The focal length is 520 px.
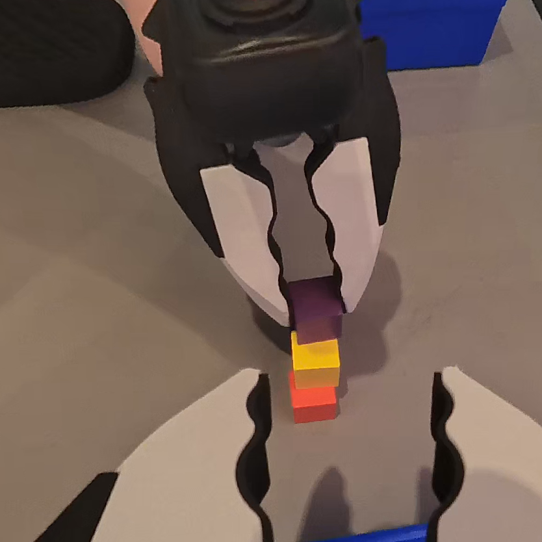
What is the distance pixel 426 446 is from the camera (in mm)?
293

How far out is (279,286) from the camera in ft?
0.87

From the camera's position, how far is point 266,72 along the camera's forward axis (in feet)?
0.44

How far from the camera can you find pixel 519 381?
0.31 m

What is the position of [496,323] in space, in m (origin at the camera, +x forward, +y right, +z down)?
(0.341, 0.157, 0.037)

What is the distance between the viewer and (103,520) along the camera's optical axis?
0.266 feet

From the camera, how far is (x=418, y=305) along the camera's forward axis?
355 millimetres

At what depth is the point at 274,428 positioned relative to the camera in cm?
31.0

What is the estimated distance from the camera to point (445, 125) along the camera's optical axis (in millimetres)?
462

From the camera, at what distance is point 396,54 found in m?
0.49
